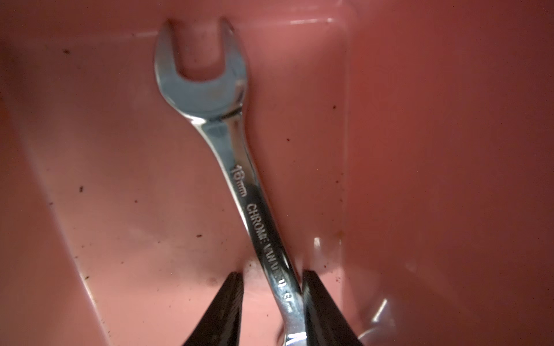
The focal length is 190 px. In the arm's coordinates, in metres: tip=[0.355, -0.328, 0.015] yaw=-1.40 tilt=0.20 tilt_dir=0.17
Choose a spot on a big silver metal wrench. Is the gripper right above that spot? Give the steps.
Big silver metal wrench: at (208, 102)
Spot straight below the gripper: (274, 280)
Error right in the picture: about -0.023 m
Error up in the picture: about 0.078 m
Picture right, in the arm's axes = (cos(yaw), sin(yaw)) = (cos(-1.40), sin(-1.40)) = (0.170, -0.985)
Picture up, in the arm's axes = (-sin(yaw), cos(yaw)) = (0.985, 0.170)
Move = error right * picture right + error up * picture up = -0.023 * (0.170, -0.985) + 0.078 * (0.985, 0.170) = (0.073, 0.036) m
Goal = tip + move = (0.355, -0.328) + (0.073, 0.036) = (0.428, -0.292) m
Length of the move = sqrt(0.073^2 + 0.036^2) = 0.081 m
Lined up (within 0.02 m)? 0.081 >= 0.02, so no
